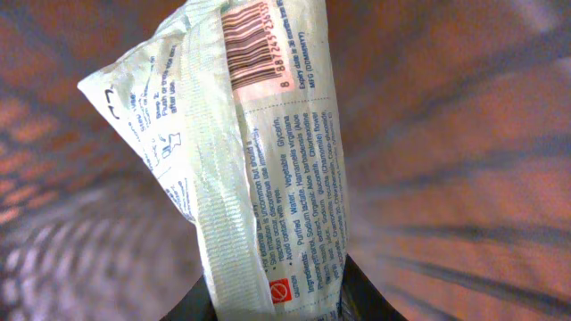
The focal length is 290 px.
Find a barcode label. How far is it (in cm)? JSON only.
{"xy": [259, 62], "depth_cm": 7.8}
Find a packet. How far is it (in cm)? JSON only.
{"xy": [215, 98], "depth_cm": 7.5}
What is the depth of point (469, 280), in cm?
32.0
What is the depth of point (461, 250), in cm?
32.6
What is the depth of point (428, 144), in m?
0.348
